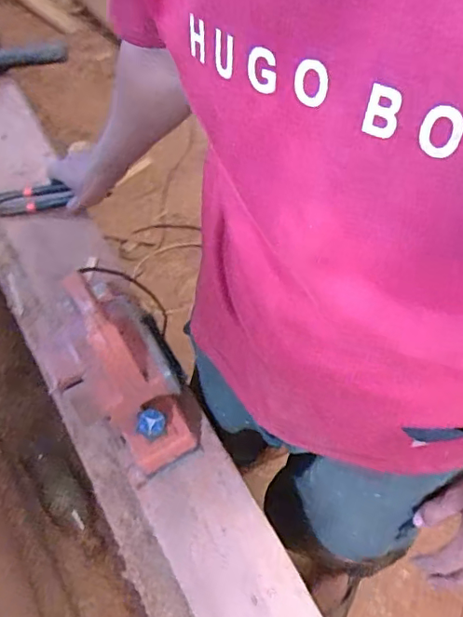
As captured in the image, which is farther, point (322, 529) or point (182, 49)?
point (322, 529)

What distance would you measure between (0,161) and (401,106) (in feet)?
2.873

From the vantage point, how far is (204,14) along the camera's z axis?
231 millimetres

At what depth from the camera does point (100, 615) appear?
0.754m

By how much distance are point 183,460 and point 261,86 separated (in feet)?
1.702

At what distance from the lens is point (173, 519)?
0.625 meters

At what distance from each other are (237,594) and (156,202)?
4.734ft

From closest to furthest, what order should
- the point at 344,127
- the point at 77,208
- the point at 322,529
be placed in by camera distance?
the point at 344,127 < the point at 322,529 < the point at 77,208

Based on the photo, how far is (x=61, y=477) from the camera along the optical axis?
84.4 cm

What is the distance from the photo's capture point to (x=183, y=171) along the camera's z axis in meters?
1.930

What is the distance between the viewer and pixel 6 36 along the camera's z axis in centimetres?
210.6

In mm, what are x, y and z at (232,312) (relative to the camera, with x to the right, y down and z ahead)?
(0, 3, 405)

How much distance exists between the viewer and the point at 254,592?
23.47 inches

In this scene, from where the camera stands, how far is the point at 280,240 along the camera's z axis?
28.0cm

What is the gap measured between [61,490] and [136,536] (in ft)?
0.687

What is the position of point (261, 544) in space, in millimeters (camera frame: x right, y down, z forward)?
(34, 280, 624)

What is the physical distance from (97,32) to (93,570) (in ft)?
8.156

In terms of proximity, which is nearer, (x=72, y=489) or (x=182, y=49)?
(x=182, y=49)

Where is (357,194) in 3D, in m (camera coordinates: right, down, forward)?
(0.052, -0.048, 0.225)

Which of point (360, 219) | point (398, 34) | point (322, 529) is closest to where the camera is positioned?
point (398, 34)

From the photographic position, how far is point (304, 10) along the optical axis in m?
0.192

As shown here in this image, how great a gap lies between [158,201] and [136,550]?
1.356 meters

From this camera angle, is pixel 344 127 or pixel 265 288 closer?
pixel 344 127
